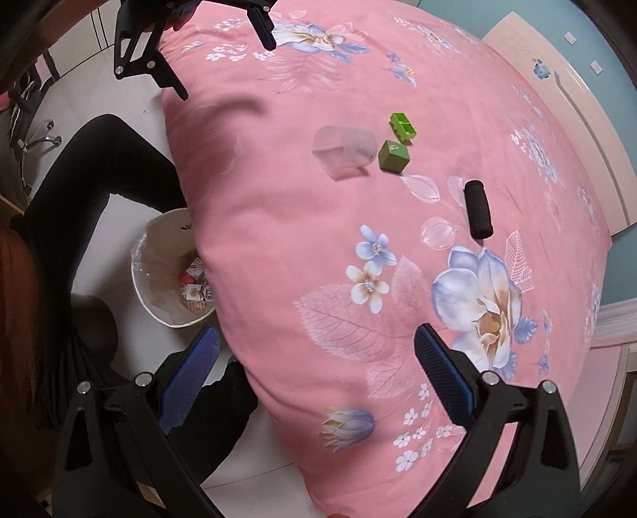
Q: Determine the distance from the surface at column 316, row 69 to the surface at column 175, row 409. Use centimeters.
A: About 43.5 cm.
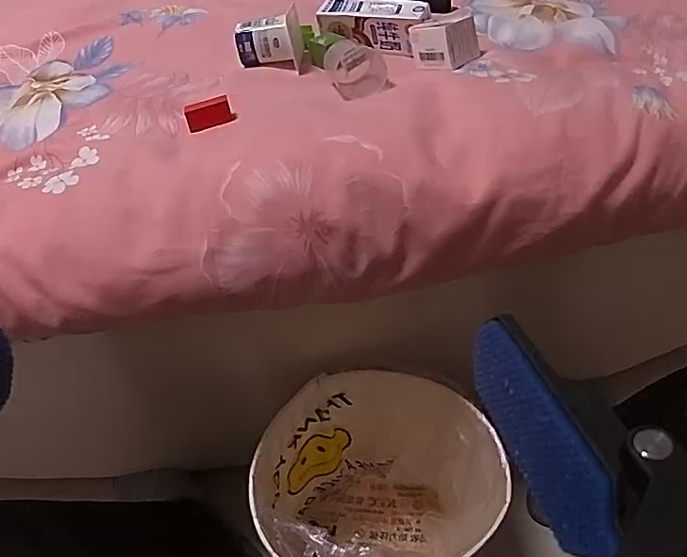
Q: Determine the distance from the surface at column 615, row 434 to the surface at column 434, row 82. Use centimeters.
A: About 45.1 cm.
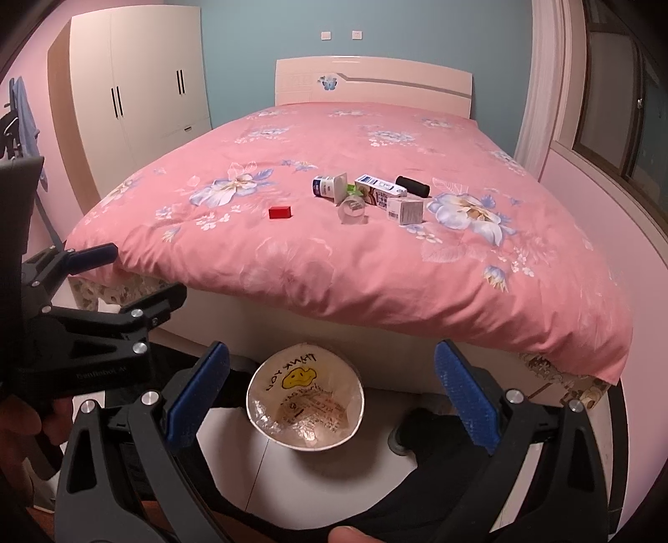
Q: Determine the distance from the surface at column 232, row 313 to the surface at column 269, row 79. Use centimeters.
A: About 237.8 cm.
